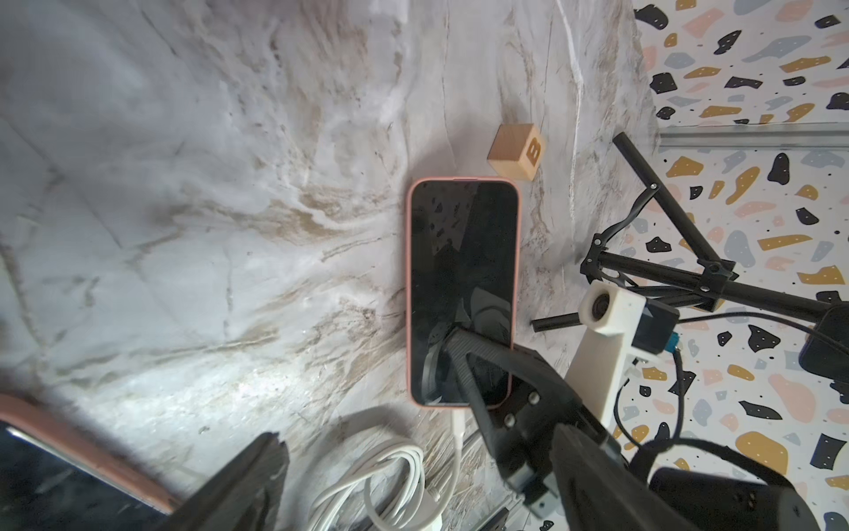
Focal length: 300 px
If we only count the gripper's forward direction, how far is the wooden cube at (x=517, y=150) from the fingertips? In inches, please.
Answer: 7 inches.
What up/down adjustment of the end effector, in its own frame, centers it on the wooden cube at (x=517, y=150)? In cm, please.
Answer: Up 7 centimetres.
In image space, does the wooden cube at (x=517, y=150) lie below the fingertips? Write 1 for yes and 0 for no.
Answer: 0.
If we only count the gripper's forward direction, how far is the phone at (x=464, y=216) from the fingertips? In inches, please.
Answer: 5 inches.
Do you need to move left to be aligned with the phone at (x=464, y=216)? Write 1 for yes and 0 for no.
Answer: 0
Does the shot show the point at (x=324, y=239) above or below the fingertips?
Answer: Above.
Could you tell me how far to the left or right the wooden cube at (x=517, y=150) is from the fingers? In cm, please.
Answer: Right 7 centimetres.
